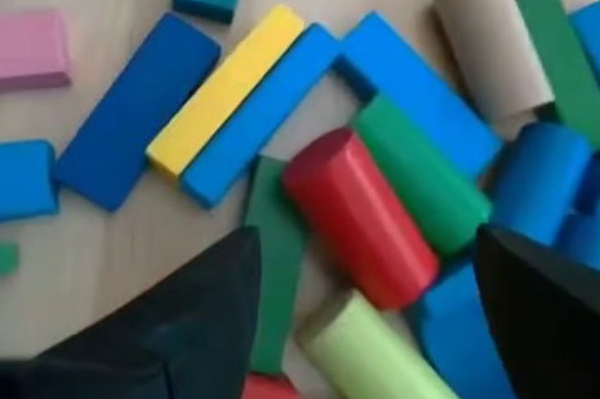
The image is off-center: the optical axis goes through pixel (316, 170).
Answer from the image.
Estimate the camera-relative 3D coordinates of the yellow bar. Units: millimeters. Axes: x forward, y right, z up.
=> (189, -30, 27)
